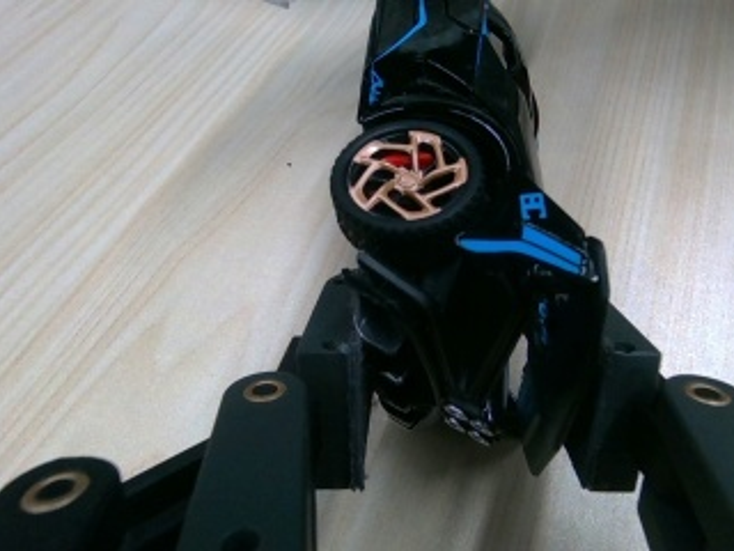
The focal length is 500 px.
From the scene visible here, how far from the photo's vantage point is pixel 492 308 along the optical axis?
7.4 cm

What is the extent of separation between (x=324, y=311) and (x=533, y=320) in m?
0.033

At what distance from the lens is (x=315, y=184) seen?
164mm

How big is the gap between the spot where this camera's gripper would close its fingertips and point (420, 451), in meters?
0.033

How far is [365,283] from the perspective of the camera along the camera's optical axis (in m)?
0.075

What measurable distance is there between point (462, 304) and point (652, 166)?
11.1cm

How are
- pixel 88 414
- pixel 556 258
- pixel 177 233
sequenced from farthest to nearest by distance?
pixel 177 233
pixel 88 414
pixel 556 258

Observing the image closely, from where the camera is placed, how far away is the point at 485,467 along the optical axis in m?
0.109

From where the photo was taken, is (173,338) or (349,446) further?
(173,338)

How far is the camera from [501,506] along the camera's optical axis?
0.104m

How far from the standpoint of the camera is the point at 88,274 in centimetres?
15.7

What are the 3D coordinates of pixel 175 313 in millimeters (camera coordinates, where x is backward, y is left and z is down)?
(-145, 53, 11)

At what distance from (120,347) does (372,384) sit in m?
0.089

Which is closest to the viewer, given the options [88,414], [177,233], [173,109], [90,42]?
[88,414]

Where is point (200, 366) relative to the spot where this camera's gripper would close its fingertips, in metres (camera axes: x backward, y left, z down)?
(-0.022, 0.063, 0.016)

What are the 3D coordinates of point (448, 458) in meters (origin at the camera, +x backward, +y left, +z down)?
(-0.111, -0.019, 0.041)

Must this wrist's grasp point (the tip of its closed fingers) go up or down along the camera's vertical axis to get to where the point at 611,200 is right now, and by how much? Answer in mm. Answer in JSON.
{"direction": "up", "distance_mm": 30}

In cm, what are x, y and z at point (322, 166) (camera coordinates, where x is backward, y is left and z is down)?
(-16.7, 1.4, -3.6)

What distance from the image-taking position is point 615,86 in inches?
6.63

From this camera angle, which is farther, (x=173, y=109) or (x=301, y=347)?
(x=173, y=109)

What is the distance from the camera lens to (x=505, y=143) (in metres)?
0.075

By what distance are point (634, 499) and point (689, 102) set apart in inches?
5.22

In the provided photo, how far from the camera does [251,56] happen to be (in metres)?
0.208

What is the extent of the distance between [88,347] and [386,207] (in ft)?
0.362

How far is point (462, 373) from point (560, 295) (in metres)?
0.019

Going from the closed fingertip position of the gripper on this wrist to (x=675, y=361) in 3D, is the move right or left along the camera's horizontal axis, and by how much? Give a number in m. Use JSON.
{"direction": "right", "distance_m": 0.055}
